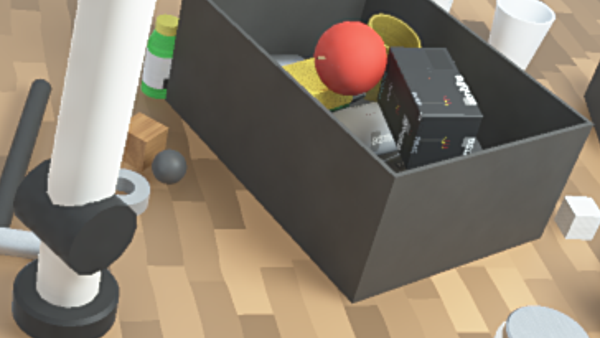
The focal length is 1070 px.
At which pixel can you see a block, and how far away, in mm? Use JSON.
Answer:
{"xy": [144, 140], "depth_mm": 1209}

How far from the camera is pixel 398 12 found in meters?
1.42

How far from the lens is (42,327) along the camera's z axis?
97.2 centimetres

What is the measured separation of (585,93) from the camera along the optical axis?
5.294 ft

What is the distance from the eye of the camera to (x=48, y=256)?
955 mm

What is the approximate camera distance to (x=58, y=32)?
1.44m

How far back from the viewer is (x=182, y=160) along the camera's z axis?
3.958ft
